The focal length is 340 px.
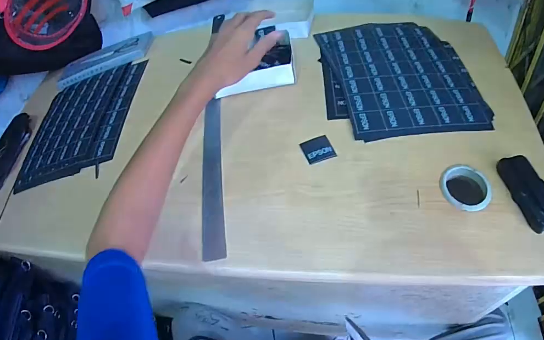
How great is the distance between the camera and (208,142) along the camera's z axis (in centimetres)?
49.4

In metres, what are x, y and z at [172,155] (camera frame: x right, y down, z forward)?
(-0.107, -0.018, 0.355)

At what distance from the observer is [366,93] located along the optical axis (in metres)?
0.49

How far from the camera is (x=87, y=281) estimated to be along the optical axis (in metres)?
0.24

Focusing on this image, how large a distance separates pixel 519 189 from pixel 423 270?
0.17 metres

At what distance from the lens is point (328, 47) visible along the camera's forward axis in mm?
584

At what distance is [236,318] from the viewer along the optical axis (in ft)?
2.56

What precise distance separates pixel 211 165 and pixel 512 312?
1.08m

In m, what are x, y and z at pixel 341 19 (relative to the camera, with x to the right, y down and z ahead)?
(0.170, -0.410, 0.831)

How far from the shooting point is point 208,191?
1.435ft

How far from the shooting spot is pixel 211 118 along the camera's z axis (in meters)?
0.53

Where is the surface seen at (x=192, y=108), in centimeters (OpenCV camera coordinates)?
(-9.1, -7.1, 37.5)

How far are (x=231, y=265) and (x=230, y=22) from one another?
305mm

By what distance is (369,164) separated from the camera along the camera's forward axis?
0.41 m

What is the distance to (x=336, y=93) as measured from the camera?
1.651 feet
